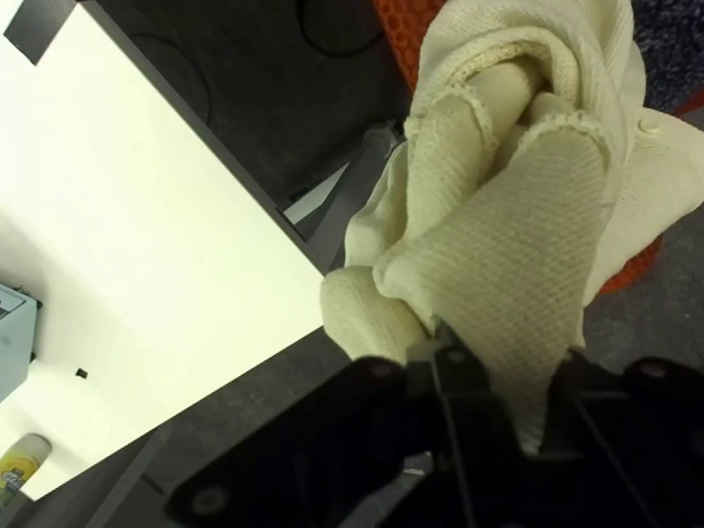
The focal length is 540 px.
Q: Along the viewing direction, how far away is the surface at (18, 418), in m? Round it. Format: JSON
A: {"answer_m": 1.08}
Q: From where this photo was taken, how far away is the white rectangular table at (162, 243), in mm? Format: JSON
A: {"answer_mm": 791}
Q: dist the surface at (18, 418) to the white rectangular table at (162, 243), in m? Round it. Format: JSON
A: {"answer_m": 0.57}
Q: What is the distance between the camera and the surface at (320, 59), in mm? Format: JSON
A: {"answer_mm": 1407}
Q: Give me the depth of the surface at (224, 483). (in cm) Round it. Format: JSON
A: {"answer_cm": 9}
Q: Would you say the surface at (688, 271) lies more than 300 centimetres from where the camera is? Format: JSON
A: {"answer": false}
